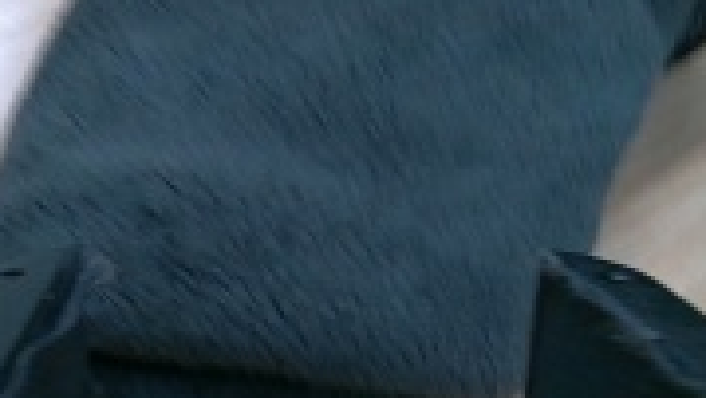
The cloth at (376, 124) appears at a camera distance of sixteen centimetres.
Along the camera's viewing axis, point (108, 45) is sixteen centimetres out.
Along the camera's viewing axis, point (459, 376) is fourteen centimetres out.
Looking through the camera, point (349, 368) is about thirteen centimetres away.
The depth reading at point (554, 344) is ten centimetres.
